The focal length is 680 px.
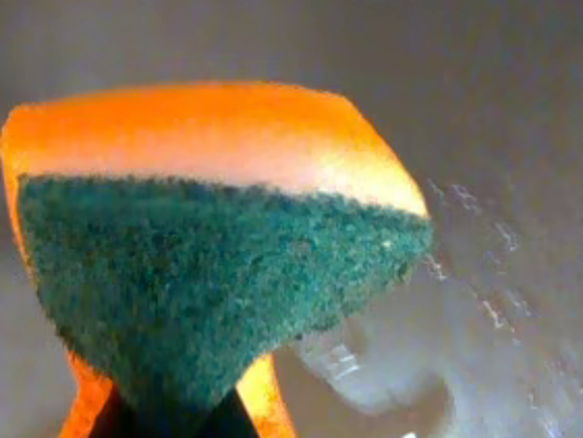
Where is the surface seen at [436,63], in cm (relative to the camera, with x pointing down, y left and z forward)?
(-4.7, -4.2, 20.7)

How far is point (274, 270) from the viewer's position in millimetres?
82

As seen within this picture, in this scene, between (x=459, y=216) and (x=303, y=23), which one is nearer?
(x=303, y=23)

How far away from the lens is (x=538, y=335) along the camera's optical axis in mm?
227

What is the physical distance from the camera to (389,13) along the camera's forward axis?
0.20 m

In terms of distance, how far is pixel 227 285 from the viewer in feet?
0.26

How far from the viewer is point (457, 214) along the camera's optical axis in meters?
0.21

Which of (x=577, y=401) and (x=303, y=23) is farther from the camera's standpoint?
(x=577, y=401)

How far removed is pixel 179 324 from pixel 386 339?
14.0 cm

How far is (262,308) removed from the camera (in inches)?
3.21

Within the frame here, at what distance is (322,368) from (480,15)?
115 millimetres

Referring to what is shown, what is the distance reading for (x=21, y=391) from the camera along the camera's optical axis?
176 mm

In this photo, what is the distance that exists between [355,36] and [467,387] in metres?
0.11

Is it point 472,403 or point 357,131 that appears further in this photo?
point 472,403

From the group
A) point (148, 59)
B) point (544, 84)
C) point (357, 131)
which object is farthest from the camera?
point (544, 84)

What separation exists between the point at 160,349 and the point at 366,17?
5.75 inches

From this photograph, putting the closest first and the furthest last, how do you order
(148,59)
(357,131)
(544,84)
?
(148,59) → (357,131) → (544,84)

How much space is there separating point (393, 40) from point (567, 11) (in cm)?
6.0

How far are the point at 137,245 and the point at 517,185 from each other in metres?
0.17

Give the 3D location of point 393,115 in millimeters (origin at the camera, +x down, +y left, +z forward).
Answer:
(-31, -29, 204)

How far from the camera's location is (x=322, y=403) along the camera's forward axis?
205 millimetres

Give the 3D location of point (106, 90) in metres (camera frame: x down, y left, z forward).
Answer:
(-0.035, 0.050, 0.175)

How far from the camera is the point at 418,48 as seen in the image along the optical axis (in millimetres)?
205
